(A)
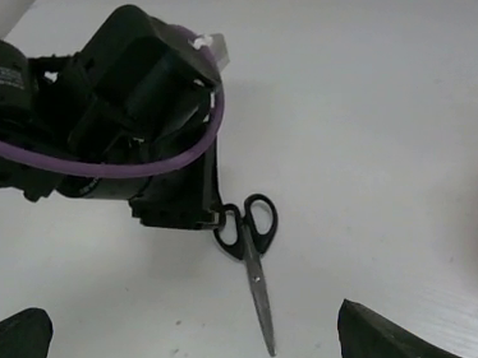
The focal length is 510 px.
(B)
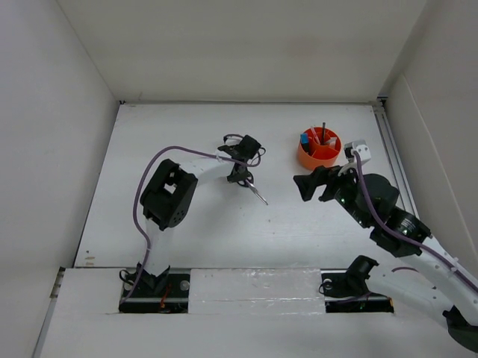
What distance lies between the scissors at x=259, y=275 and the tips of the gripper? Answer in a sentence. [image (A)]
From the end effector fingertips to the scissors at x=259, y=275 it is 31.4 cm.
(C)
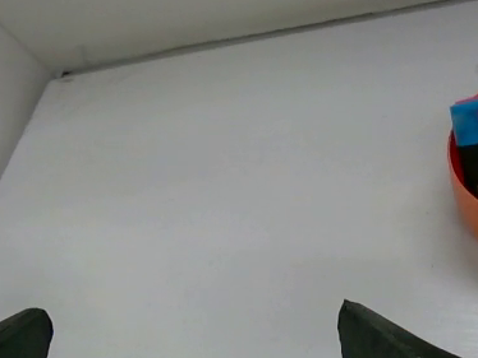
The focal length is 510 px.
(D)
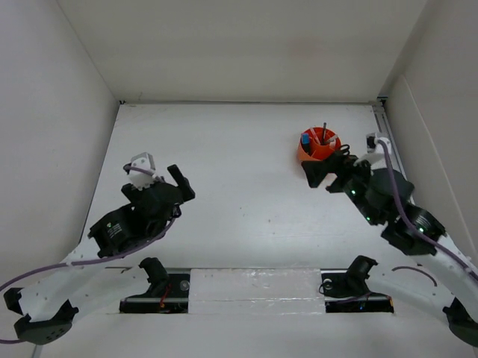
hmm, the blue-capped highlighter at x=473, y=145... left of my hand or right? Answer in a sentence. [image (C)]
Relative to the end effector, the blue-capped highlighter at x=473, y=145 falls on the right.
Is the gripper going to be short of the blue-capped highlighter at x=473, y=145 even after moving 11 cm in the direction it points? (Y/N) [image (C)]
Y
